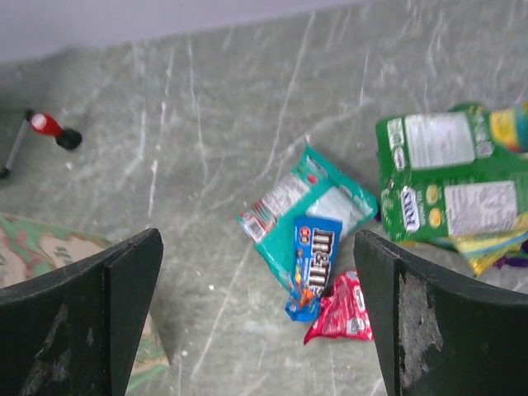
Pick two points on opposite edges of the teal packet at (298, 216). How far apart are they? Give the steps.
Actual size ≈ 15.6 cm
Endpoints: (258, 252), (346, 175)
Apparent size = sqrt((346 - 258)^2 + (252 - 175)^2) = 117 px
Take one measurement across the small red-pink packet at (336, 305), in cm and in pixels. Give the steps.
Actual size ≈ 6.7 cm
Endpoints: (335, 281), (338, 337)
Apparent size = sqrt((338 - 335)^2 + (337 - 281)^2) = 56 px
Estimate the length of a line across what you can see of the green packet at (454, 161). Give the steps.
Actual size ≈ 13.1 cm
Endpoints: (451, 109), (459, 236)
Apparent size = sqrt((459 - 451)^2 + (236 - 109)^2) = 127 px
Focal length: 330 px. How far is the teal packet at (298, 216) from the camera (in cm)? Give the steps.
Depth = focal length * actual size / apparent size = 330 * 15.6 / 117 = 44.0 cm
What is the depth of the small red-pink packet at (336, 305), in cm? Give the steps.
Depth = focal length * actual size / apparent size = 330 * 6.7 / 56 = 39.5 cm
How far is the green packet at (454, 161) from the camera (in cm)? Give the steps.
Depth = focal length * actual size / apparent size = 330 * 13.1 / 127 = 34.0 cm
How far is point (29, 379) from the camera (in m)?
0.07
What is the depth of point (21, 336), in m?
0.07
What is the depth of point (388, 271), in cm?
10.6
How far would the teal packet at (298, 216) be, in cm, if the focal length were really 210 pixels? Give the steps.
Depth = focal length * actual size / apparent size = 210 * 15.6 / 117 = 28.0 cm
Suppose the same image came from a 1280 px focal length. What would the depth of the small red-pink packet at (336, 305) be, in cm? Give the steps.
Depth = focal length * actual size / apparent size = 1280 * 6.7 / 56 = 153.1 cm
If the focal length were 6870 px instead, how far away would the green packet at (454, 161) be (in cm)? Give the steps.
Depth = focal length * actual size / apparent size = 6870 * 13.1 / 127 = 708.6 cm
